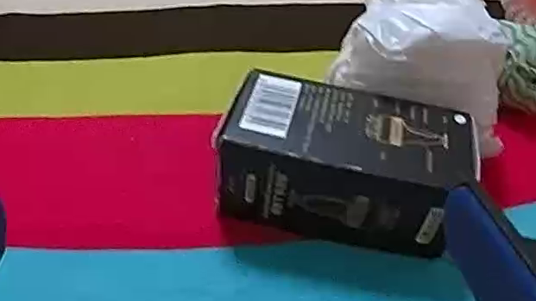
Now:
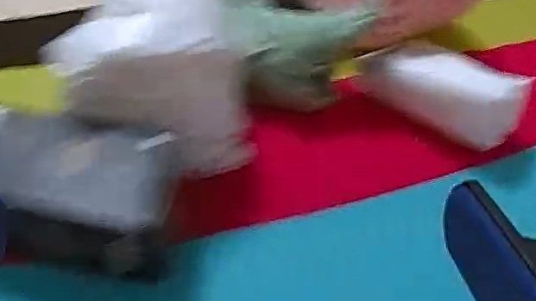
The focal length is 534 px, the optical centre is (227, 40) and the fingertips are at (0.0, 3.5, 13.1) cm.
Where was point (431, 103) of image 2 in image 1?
out of view
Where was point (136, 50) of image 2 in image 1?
[441, 35]
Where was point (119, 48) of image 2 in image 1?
[427, 32]
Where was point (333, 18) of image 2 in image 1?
out of view
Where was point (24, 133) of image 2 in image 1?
[334, 103]
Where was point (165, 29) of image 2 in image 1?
[460, 19]
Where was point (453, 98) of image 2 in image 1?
out of view
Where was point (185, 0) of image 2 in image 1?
out of view
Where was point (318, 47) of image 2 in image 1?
out of view
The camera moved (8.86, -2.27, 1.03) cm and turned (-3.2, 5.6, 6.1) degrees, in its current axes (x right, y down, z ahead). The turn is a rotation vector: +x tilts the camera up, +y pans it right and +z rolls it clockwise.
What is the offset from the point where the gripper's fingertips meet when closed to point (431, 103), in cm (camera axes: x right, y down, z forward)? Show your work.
In image 1: out of view, so can't triangulate
Estimated depth ≈ 21.1 cm
Right of the camera ≈ 8.5 cm
Down from the camera ≈ 2.6 cm
From the fingertips = (right, down, depth) − fingertips = (8.5, 2.6, 21.1) − (0.0, 3.5, 13.1) = (8.5, -0.9, 8.0) cm
Between the fingers? no
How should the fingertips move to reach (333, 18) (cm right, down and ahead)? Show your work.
In image 1: out of view, so can't triangulate
Estimated depth ≈ 22.3 cm
Right of the camera = (x − centre x) × depth / focal length = (333 − 227) × 22.3 / 534 = 4.4 cm
Down from the camera = (y − centre y) × depth / focal length = (18 − 40) × 22.3 / 534 = -0.9 cm
From the fingertips = (right, down, depth) − fingertips = (4.4, -0.9, 22.3) − (0.0, 3.5, 13.1) = (4.4, -4.4, 9.2) cm
Between the fingers? no
